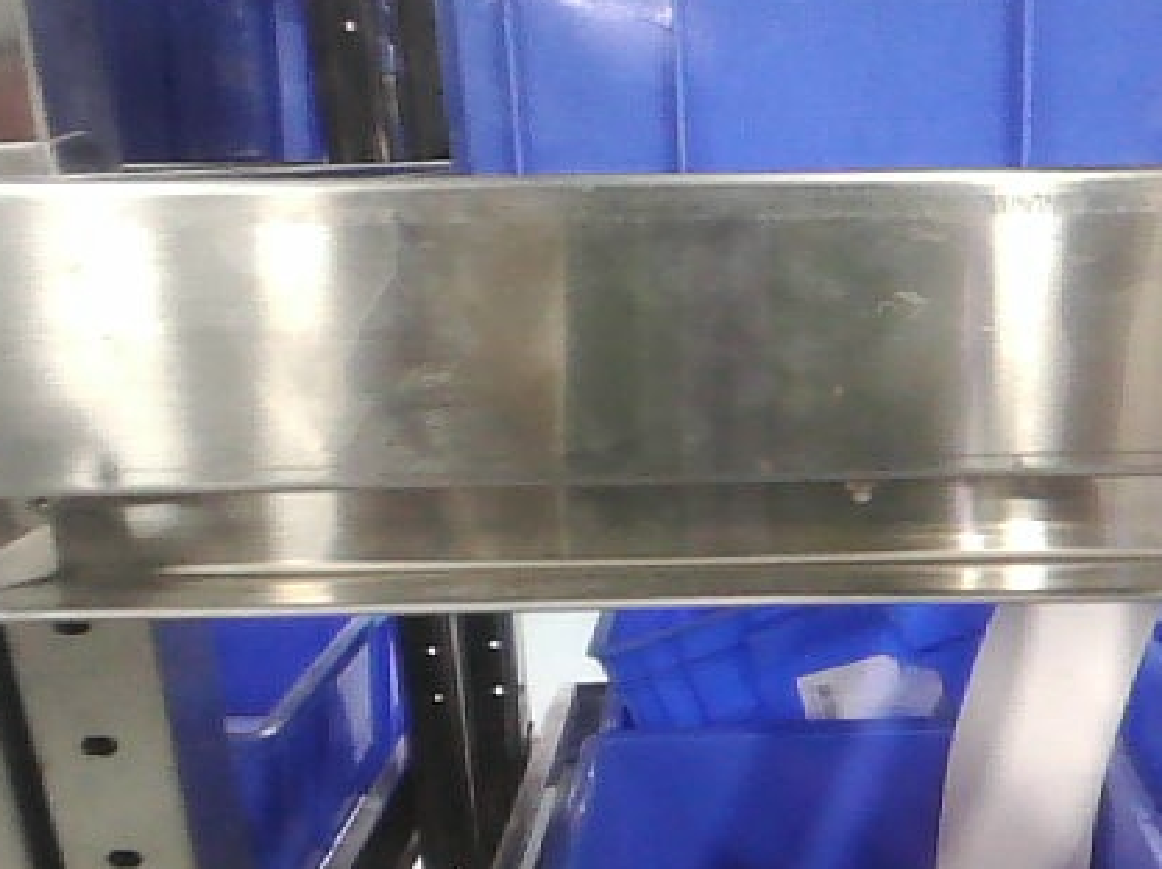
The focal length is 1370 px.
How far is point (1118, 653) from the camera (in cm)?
88.2
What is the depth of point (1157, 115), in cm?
54.3
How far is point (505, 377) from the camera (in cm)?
30.6
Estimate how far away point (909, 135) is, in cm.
54.6
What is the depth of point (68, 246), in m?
0.299
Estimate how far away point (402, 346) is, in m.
0.303
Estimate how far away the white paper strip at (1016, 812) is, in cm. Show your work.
Actual size ≈ 10.4 cm
Edge pixels: (939, 793), (1093, 832)
Size in the image = sqrt((1093 - 939)^2 + (832 - 793)^2) = 159 px
Depth = focal length * actual size / size in the image = 1370 * 10.4 / 159 = 89.6 cm
